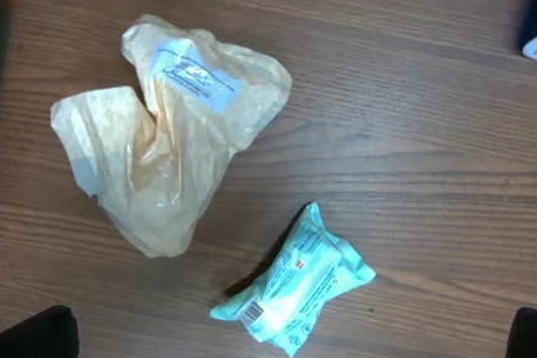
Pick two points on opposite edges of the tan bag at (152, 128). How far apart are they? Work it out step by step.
Real size ≈ 16.0 cm
Edge pixels: (100, 205), (214, 38)
Apparent size = √((214 − 100)² + (205 − 38)²) = 202 px
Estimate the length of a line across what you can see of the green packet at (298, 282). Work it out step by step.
Real size ≈ 11.3 cm
Edge pixels: (249, 332), (343, 238)
Apparent size = √((343 − 249)² + (332 − 238)²) = 133 px
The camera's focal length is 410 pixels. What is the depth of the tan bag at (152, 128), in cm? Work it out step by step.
Depth = focal length × real size ÷ apparent size = 410 × 16.0 ÷ 202 = 32.5 cm
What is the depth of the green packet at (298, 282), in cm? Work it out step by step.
Depth = focal length × real size ÷ apparent size = 410 × 11.3 ÷ 133 = 34.8 cm
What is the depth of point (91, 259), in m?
0.367
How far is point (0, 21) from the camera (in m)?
0.348
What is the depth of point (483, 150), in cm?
38.2
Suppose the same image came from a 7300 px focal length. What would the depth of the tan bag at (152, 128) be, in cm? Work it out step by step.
Depth = focal length × real size ÷ apparent size = 7300 × 16.0 ÷ 202 = 578.2 cm
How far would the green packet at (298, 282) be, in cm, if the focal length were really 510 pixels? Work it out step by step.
Depth = focal length × real size ÷ apparent size = 510 × 11.3 ÷ 133 = 43.3 cm
